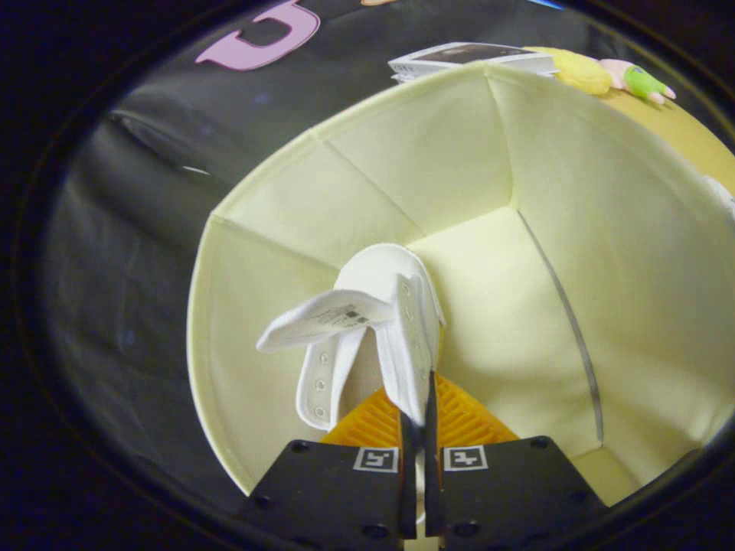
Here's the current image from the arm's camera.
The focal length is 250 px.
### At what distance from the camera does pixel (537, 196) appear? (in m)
Roughly 0.127 m.

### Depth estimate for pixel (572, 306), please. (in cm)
Its depth is about 14.1 cm.

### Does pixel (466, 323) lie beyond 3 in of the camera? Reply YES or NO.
YES.

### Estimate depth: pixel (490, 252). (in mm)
The depth is 190 mm.

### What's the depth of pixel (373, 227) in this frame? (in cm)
Pixel (373, 227) sits about 20.6 cm away.

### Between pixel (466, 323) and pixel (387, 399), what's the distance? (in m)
About 0.101 m apart.

